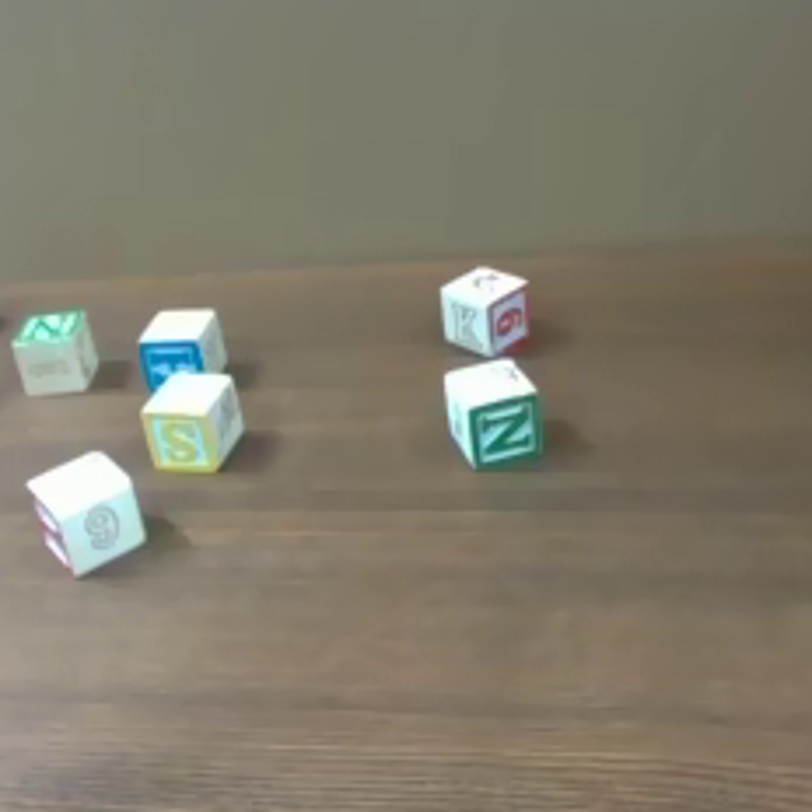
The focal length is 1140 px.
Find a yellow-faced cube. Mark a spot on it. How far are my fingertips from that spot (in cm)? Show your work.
Where the fingertips would meet: pixel (406, 705), depth ≈ 9.5 cm
Yellow-faced cube: pixel (190, 414), depth ≈ 46.4 cm
Ahead = object depth − fingertip depth = 46.4 − 9.5 = 36.9 cm
Right of the fingertips ≈ -8.9 cm
Down from the fingertips ≈ 1.7 cm
Straight-line distance = √(ahead² + right² + down²) = √(36.9² + (-8.9)² + 1.7²) = 38.0 cm
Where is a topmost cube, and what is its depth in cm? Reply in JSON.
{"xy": [484, 295], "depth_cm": 53.2}
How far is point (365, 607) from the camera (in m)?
0.39
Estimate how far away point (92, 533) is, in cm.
41.6
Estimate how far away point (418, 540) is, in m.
0.41
